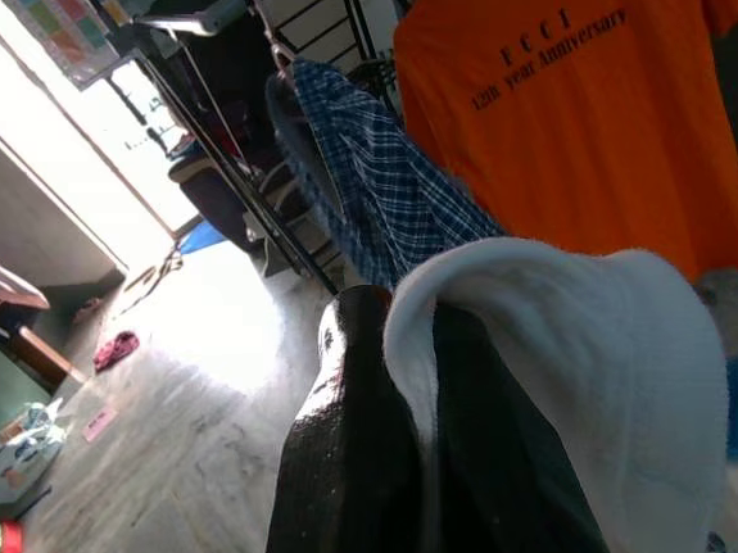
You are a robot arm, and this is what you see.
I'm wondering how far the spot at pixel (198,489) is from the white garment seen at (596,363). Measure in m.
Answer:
Just about 1.355 m.
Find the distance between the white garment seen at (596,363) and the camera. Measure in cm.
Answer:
It's 8.5 cm away.
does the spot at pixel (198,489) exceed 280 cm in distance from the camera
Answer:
No.
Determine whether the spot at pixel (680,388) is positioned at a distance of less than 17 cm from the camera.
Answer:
Yes.
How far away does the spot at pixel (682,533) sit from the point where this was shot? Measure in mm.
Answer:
Roughly 93 mm from the viewpoint.
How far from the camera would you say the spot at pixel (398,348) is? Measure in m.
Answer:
0.066 m.
